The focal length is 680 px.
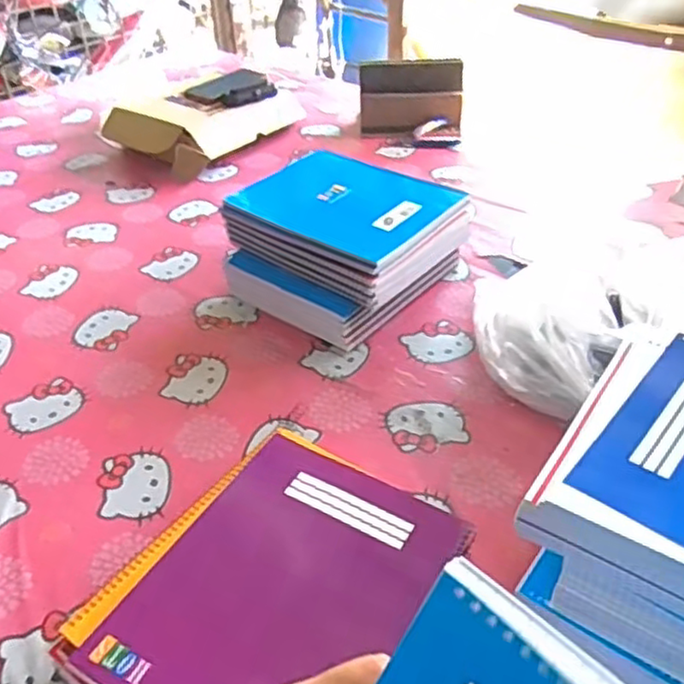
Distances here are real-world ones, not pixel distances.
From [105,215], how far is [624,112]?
1.38 m

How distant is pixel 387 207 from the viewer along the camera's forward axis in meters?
0.87

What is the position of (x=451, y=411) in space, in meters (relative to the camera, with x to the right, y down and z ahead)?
(0.118, 0.075, 0.739)

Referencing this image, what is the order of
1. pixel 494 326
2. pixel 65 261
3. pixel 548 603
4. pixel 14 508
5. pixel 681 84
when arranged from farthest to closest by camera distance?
pixel 681 84, pixel 65 261, pixel 494 326, pixel 14 508, pixel 548 603

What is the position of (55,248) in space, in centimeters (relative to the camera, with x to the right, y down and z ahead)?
(-43.8, -14.3, 104.5)

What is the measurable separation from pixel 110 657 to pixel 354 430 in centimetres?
32.8

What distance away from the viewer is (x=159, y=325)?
0.89 meters

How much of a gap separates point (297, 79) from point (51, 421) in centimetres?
107.6

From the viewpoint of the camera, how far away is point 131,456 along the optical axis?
0.70 m

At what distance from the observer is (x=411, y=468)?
0.68 m

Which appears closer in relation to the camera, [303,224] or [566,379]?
[566,379]

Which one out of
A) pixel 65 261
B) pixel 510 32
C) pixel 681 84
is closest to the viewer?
pixel 65 261

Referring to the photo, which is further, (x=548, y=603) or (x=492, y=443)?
(x=492, y=443)

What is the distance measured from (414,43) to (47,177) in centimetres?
112.9

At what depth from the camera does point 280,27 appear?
218.1cm

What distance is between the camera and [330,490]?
59.0cm

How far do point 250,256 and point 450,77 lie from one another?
0.66m

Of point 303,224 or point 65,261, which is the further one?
point 65,261

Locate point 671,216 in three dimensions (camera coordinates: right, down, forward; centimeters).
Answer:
(51.5, -19.6, 106.9)

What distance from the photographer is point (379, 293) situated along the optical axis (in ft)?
2.60

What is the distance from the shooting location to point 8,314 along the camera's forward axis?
911mm

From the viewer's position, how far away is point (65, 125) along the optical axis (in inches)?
57.80

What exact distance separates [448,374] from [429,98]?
74.8 cm
